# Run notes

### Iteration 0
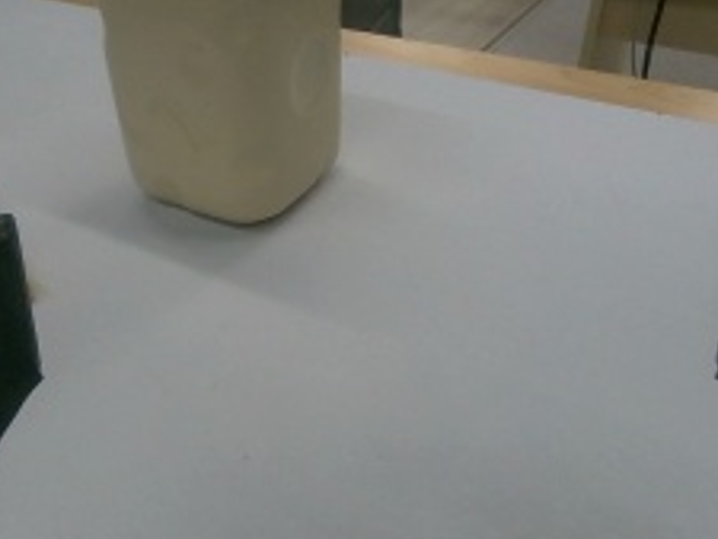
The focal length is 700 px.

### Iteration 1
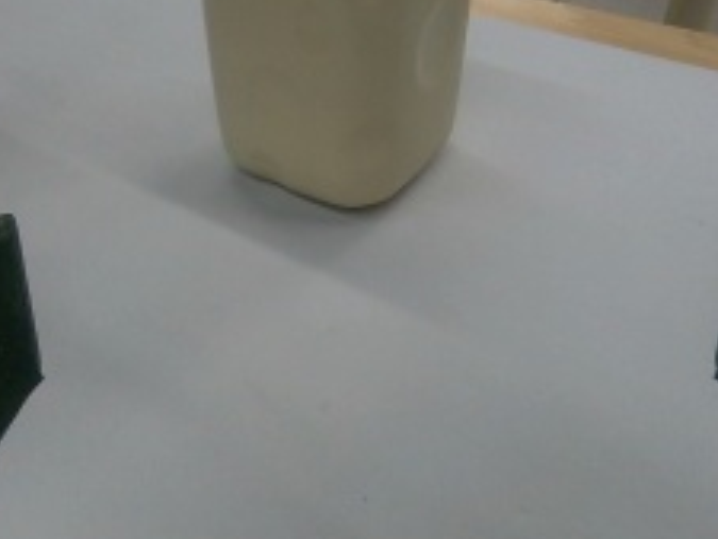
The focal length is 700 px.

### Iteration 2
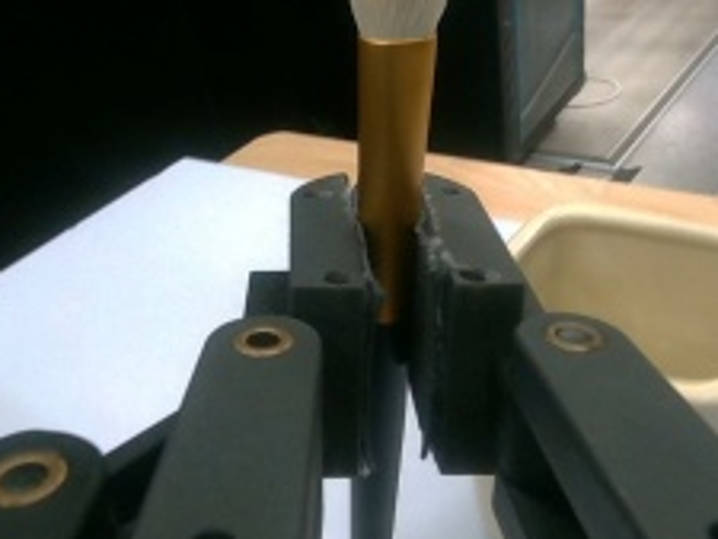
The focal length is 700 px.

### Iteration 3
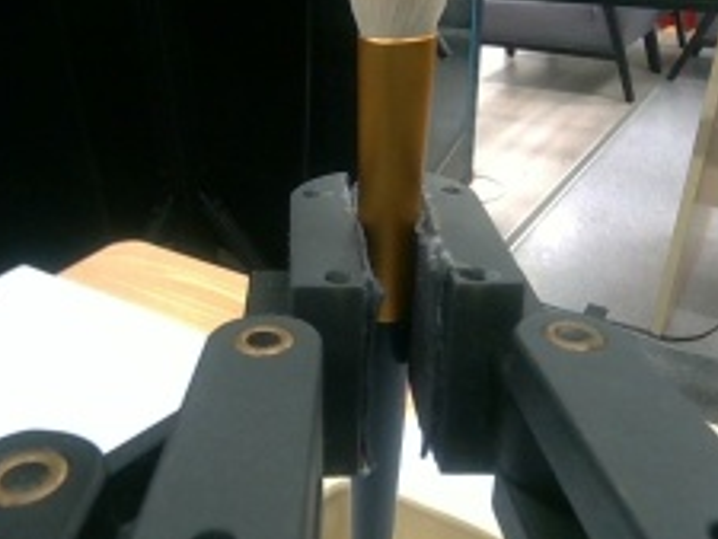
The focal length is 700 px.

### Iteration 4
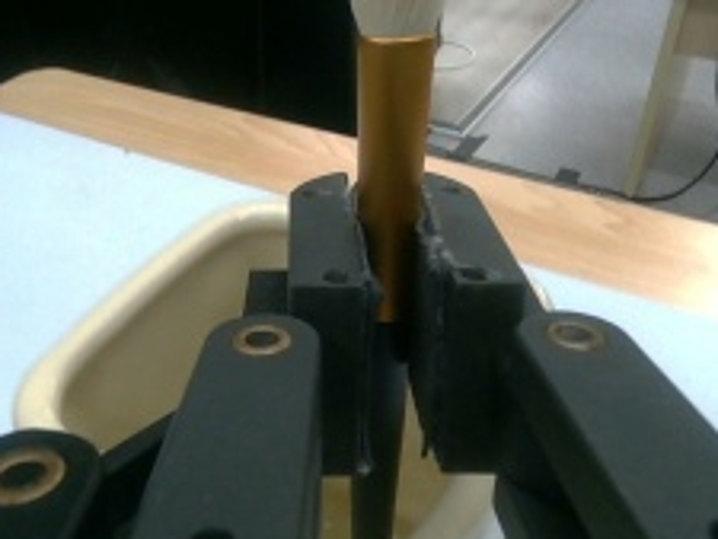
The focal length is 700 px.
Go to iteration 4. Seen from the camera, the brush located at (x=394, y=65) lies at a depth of 9.3 centimeters.
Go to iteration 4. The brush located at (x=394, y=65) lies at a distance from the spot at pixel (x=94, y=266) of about 26.0 centimeters.
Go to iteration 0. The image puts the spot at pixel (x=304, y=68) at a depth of 28.0 centimeters.
